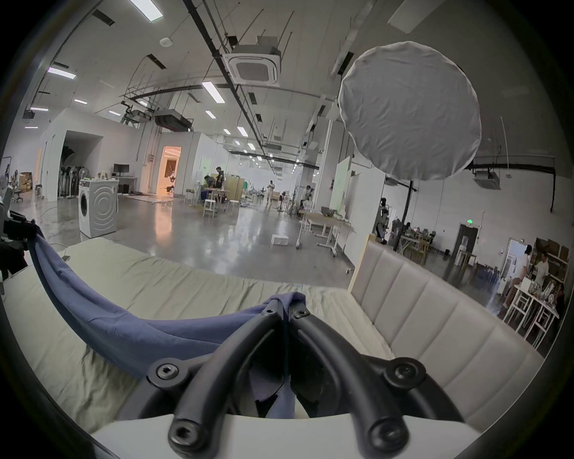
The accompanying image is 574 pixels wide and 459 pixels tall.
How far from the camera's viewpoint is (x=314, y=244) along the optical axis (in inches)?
153.36

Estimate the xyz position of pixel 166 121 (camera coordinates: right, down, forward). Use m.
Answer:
(-4.617, -4.166, 4.538)

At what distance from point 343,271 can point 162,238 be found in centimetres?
302.0

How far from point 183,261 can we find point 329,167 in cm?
535.6

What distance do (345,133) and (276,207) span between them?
406.6cm

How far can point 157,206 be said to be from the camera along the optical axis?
4248mm

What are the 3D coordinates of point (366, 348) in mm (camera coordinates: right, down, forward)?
(318, 473, 521)

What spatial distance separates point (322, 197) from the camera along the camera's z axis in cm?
574.5

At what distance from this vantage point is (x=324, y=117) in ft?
18.727

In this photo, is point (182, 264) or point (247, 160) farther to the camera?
point (247, 160)

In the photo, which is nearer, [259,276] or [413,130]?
[413,130]

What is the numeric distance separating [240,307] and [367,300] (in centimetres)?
63.3

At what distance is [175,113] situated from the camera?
4.520 meters

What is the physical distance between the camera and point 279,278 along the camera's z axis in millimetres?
2015

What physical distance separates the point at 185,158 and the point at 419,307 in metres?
7.920

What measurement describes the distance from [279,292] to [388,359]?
2.023ft

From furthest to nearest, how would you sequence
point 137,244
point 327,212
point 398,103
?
point 327,212 > point 137,244 > point 398,103

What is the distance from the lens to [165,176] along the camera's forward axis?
6126 mm

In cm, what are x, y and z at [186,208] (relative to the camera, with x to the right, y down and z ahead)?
(-326.6, -68.7, 483.5)

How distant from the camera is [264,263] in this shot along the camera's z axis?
7.720 feet

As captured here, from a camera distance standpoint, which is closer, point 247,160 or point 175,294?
point 175,294

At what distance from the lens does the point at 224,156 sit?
6845mm

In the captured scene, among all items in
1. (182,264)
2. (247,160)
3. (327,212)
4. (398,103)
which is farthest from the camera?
(247,160)
